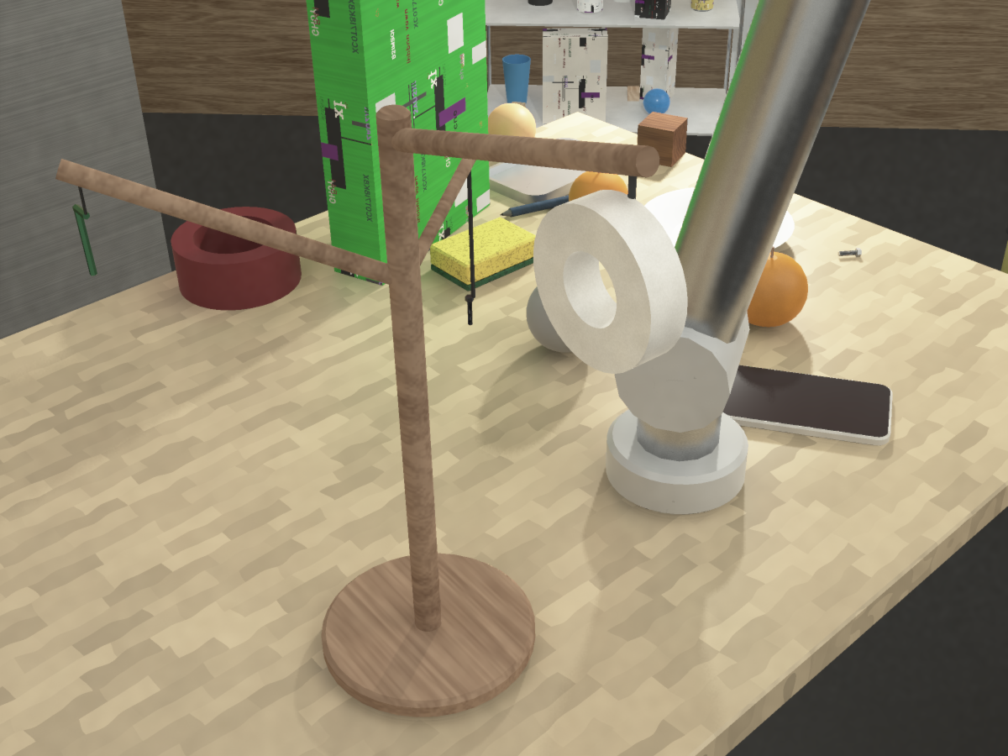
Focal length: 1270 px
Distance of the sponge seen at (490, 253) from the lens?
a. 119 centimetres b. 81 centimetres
a. 119 centimetres
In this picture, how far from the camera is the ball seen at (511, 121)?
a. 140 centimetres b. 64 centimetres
a. 140 centimetres
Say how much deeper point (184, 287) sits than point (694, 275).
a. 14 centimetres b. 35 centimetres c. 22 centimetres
b. 35 centimetres
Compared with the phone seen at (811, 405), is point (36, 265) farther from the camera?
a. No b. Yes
b. Yes
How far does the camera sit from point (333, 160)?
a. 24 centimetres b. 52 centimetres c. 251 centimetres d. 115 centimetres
d. 115 centimetres
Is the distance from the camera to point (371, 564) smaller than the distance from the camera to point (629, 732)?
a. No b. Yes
a. No
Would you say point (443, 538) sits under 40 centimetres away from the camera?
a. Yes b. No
b. No
